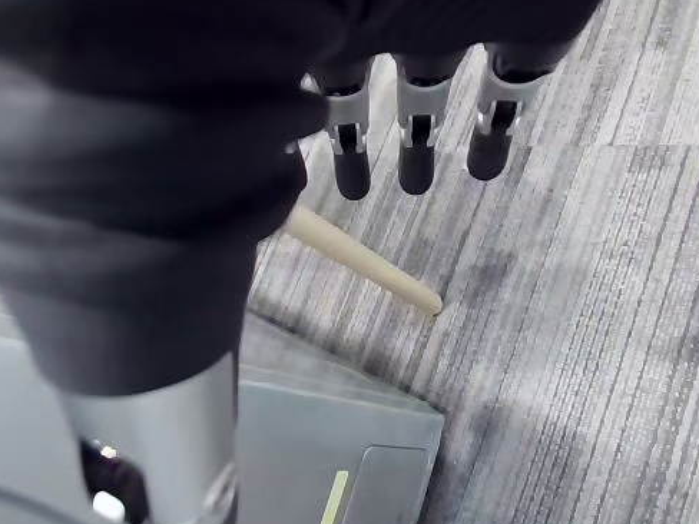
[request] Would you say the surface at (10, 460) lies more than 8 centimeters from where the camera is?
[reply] yes
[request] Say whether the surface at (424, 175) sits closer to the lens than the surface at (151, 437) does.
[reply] no
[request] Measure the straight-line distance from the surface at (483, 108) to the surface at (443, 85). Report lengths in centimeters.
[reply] 1.5 centimeters
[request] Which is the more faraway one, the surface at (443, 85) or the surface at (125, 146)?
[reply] the surface at (443, 85)
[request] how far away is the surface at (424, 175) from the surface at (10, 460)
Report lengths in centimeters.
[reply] 18.8 centimeters
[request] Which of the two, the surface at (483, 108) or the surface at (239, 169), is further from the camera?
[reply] the surface at (483, 108)
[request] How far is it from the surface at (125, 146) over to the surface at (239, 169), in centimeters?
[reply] 1.3 centimeters
